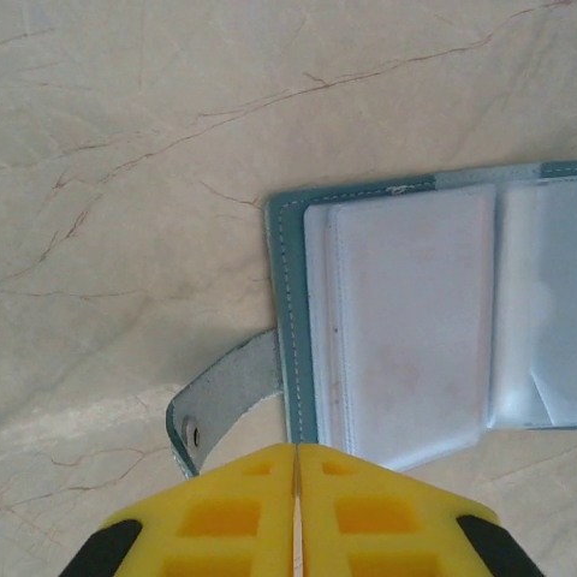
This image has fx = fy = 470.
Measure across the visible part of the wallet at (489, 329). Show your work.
Actual size ~ 9.9 cm
Endpoints: (473, 170), (500, 428)
Apparent size = sqrt((500 - 473)**2 + (428 - 170)**2) = 259 px
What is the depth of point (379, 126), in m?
0.144
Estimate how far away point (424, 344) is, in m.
0.157
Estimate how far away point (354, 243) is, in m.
0.139
